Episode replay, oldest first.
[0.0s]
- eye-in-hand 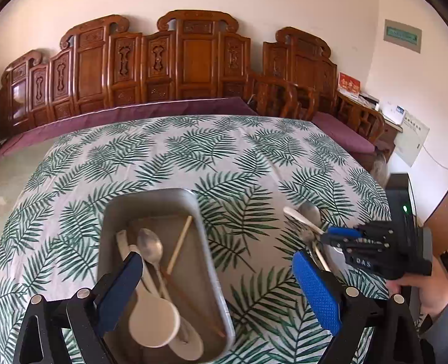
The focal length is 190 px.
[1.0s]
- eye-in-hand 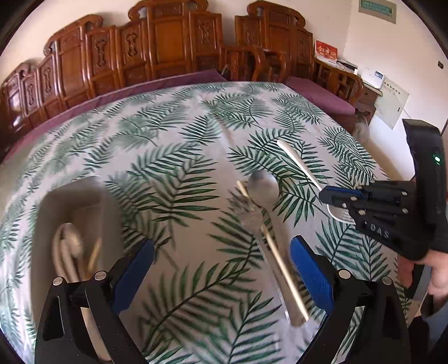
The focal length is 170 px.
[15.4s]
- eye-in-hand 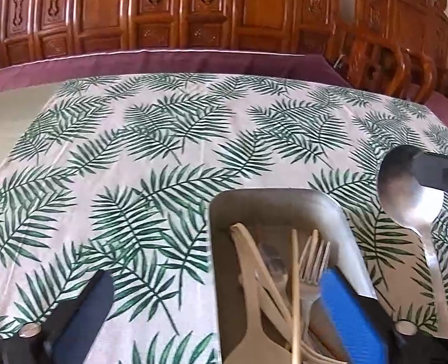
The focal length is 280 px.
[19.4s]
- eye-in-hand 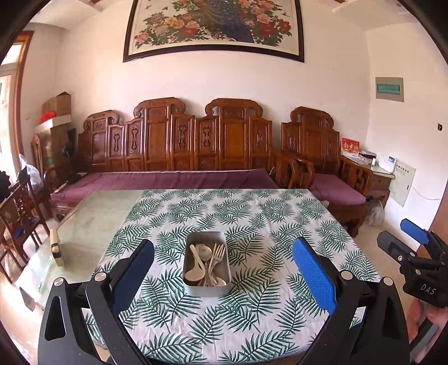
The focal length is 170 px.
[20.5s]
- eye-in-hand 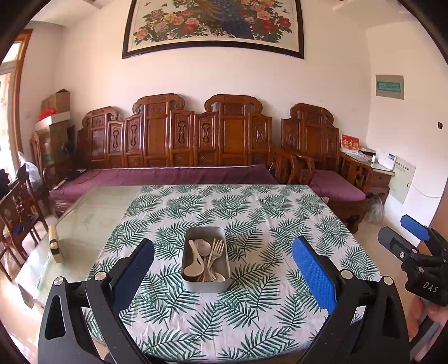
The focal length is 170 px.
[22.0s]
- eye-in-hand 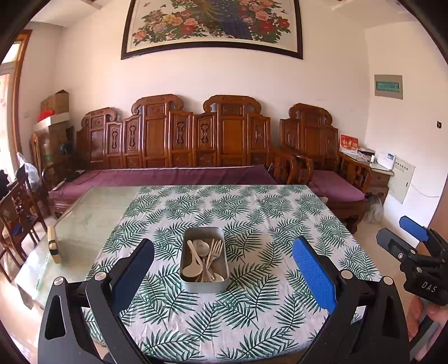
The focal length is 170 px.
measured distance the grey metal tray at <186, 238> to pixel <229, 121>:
121 centimetres.
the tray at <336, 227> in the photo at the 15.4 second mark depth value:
24 centimetres.
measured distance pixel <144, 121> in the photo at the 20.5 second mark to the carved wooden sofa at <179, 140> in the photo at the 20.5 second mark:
41 centimetres.
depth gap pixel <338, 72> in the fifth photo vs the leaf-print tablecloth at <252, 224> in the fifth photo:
60 centimetres.
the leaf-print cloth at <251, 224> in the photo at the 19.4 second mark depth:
67 centimetres.
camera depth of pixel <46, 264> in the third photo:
23 centimetres.
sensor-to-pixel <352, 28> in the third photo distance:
93 centimetres.
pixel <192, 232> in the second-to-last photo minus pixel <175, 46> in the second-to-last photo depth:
-60 centimetres.
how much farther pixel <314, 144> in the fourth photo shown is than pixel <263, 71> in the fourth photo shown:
20 centimetres.
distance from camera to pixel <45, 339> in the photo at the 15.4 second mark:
6 centimetres.
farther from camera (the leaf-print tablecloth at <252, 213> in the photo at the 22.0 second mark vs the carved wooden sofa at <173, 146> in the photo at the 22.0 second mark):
The carved wooden sofa.
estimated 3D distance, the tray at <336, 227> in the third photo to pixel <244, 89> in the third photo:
38 centimetres.
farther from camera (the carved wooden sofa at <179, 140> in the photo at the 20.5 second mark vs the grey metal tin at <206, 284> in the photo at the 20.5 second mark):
The carved wooden sofa.
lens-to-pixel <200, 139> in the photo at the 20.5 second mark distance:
147 centimetres.
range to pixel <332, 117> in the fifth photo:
142 centimetres.
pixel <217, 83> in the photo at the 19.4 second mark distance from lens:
135 centimetres.
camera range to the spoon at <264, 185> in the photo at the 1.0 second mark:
22 centimetres.
